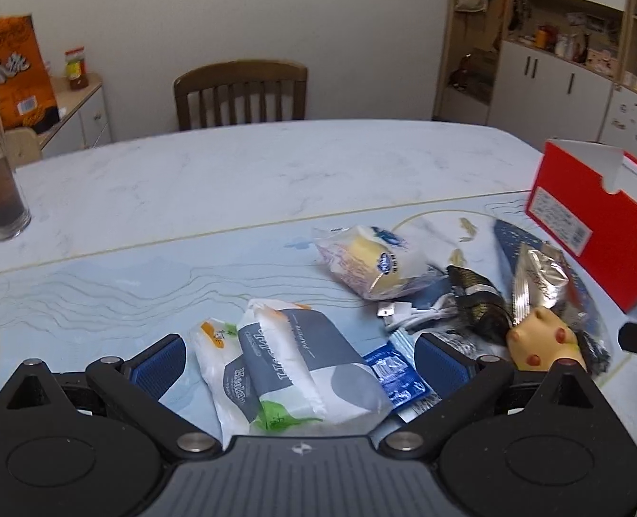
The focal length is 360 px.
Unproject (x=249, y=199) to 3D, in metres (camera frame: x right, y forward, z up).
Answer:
(-0.079, 0.403, 0.069)

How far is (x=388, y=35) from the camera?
3.717 feet

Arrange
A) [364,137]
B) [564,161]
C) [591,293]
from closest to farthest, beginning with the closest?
[591,293], [564,161], [364,137]

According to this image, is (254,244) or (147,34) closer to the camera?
(254,244)

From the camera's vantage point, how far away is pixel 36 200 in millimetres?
384

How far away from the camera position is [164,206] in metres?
0.382

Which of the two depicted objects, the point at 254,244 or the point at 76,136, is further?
the point at 76,136

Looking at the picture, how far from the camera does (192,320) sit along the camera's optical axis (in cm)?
26.2

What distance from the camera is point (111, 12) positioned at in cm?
76.9

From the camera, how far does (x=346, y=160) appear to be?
0.502m

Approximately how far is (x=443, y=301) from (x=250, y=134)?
1.408 ft

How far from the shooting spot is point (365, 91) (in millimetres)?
1259

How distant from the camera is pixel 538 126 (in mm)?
2018

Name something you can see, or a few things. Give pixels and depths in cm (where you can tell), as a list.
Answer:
- blue sachet [395,374]: 21.1 cm
- wooden chair [239,90]: 108.6 cm
- white cable [414,315]
- pale blue table mat [114,277]: 28.9 cm

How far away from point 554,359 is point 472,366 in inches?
6.41

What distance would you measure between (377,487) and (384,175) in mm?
458

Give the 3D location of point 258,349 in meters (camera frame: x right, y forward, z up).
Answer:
(-0.032, 0.184, -0.049)

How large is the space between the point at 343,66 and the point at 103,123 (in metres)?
0.863
